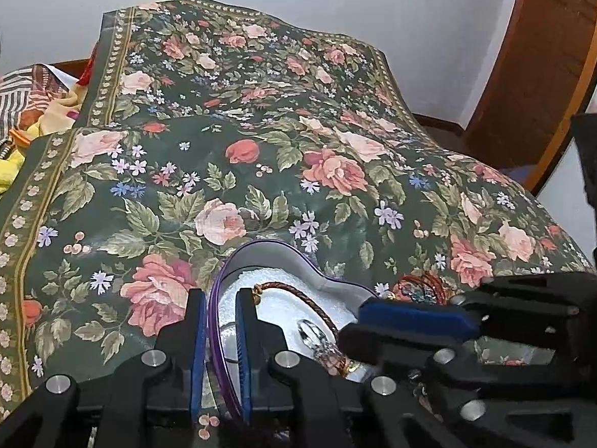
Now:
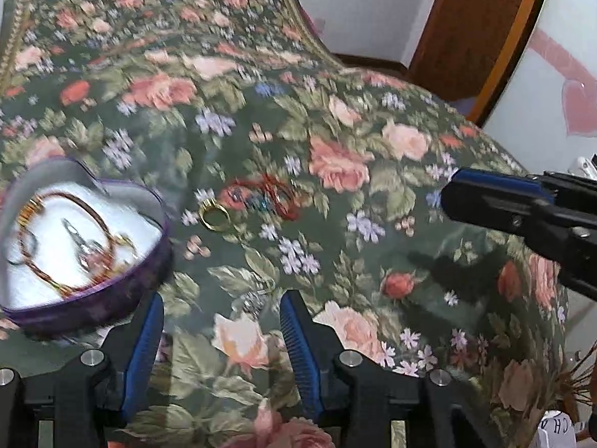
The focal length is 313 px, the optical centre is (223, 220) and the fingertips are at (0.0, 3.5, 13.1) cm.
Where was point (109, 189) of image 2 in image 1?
[327, 285]
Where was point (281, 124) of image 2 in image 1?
[433, 221]
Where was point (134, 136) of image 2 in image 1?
[321, 219]
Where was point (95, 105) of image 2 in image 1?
[271, 174]
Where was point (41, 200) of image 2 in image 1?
[261, 291]
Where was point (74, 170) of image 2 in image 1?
[290, 259]
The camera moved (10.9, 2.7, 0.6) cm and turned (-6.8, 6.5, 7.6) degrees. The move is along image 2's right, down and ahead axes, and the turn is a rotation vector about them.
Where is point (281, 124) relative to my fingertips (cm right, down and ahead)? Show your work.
Same point in image 1: (433, 221)
Lens distortion: too large to triangulate
Estimated depth ≈ 24.7 cm
Right of the camera ≈ 4.8 cm
Down from the camera ≈ -7.9 cm
Offset = (right, down, depth) - fingertips = (4.8, -7.9, 24.7) - (0.0, 3.5, 13.1) = (4.8, -11.4, 11.6) cm
Between the fingers? no
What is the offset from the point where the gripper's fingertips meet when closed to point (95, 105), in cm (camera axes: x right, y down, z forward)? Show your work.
Same point in image 1: (271, 174)
Lens distortion: too large to triangulate
Estimated depth ≈ 23.0 cm
Right of the camera ≈ -10.6 cm
Down from the camera ≈ -9.4 cm
Offset = (right, down, depth) - fingertips = (-10.6, -9.4, 23.0) - (0.0, 3.5, 13.1) = (-10.6, -12.9, 9.9) cm
Between the fingers? no
